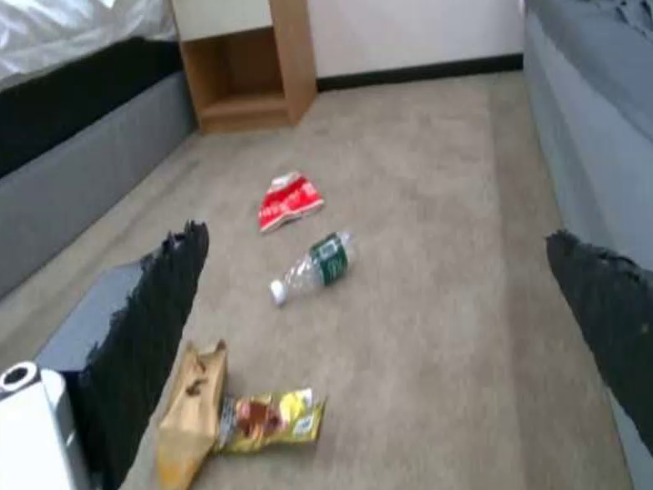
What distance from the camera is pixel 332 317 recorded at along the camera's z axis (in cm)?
74.5

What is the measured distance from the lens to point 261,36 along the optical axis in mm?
1721

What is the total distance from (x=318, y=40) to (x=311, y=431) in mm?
1423

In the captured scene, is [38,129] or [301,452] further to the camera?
[38,129]

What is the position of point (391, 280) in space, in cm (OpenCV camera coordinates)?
(12.6, 5.1, 78.6)

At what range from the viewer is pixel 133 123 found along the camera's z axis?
54.03 inches

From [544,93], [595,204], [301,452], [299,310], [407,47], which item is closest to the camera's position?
[595,204]

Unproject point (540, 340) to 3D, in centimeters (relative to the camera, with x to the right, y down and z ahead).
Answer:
(33.2, 11.1, 61.8)

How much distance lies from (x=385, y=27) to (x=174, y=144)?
0.887 m

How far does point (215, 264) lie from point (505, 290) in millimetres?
620

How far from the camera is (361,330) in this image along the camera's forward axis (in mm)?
706

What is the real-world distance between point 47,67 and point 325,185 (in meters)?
0.763

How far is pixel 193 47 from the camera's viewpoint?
1567 millimetres

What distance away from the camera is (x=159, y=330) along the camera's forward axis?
0.094 meters

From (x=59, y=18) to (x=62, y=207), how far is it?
14.79 inches

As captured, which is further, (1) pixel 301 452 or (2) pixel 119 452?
(1) pixel 301 452

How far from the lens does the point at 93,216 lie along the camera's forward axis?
1.224m

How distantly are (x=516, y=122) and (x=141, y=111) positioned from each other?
1221 millimetres

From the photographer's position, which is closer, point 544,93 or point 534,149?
point 544,93

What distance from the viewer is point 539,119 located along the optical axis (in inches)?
39.53

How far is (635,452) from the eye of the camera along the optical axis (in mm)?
435

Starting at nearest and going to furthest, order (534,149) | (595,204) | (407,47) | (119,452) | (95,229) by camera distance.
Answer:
(119,452) → (595,204) → (534,149) → (95,229) → (407,47)

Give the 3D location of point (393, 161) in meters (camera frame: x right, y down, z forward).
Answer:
(0.192, -0.178, 1.151)
